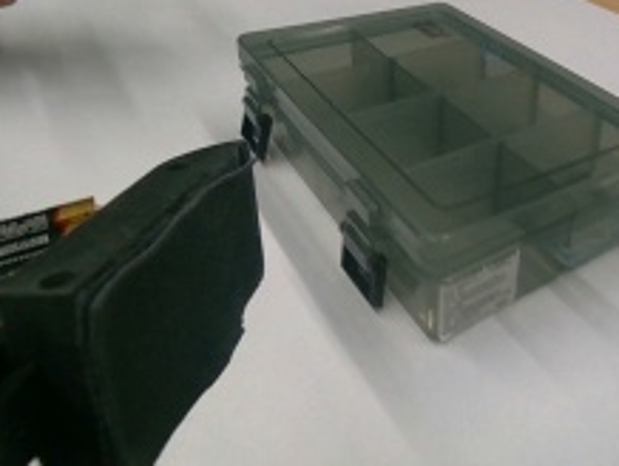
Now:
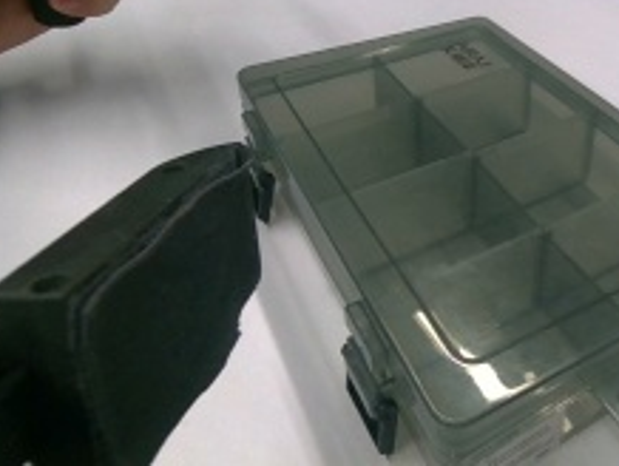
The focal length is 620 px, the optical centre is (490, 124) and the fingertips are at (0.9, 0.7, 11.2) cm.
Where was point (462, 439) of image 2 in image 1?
[443, 258]
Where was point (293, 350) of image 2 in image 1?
[294, 248]
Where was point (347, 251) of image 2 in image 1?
[344, 147]
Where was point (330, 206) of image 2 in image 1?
[328, 121]
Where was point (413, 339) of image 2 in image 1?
[404, 195]
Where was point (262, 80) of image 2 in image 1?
[262, 45]
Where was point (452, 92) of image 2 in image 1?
[421, 53]
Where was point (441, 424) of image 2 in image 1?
[426, 242]
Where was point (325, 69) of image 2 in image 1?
[312, 36]
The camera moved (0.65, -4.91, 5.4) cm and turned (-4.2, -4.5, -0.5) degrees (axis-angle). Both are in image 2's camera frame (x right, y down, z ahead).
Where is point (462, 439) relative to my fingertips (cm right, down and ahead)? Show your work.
In image 1: (443, 258)
Lens distortion: small
Corrected for the turn = (443, 258) rotated by (4.2, 4.5, 0.5) degrees = (491, 211)
Shift in y = 211 - 439 = -228 px
Pixels from centre = 211 - 124 = 87 px
Depth = (focal length * move down - pixels from centre * move ahead) / shift = (620 * (-4.91) - 87 * 5.4) / (-228) = (-3044.2 - 469.8) / (-228) = -3514 / (-228) = 15.4 cm
Right of the camera = (x - centre x) * depth / focal length = (462 - 490) * 15.4 / 620 = -0.7 cm
Down from the camera = (y - centre y) * depth / focal length = (439 - 124) * 15.4 / 620 = 7.8 cm
Offset = (right, down, depth) - fingertips = (-0.7, 7.8, 15.4) - (0.9, 0.7, 11.2) = (-1.6, 7.1, 4.2) cm
Between the fingers? no
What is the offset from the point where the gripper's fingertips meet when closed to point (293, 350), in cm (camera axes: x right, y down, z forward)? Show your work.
In image 1: (294, 248)
Lens distortion: small
Corrected for the turn = (294, 248) rotated by (4.2, 4.5, 0.5) degrees = (347, 198)
Shift in y = 198 - 350 = -152 px
Pixels from centre = 198 - 124 = 74 px
Depth = (focal length * move down - pixels from centre * move ahead) / shift = (620 * (-4.91) - 74 * 5.4) / (-152) = (-3044.2 - 399.6) / (-152) = -3443.8 / (-152) = 22.7 cm
Right of the camera = (x - centre x) * depth / focal length = (293 - 490) * 22.7 / 620 = -7.2 cm
Down from the camera = (y - centre y) * depth / focal length = (350 - 124) * 22.7 / 620 = 8.3 cm
Offset = (right, down, depth) - fingertips = (-7.2, 8.3, 22.7) - (0.9, 0.7, 11.2) = (-8.1, 7.6, 11.5) cm
Between the fingers? no
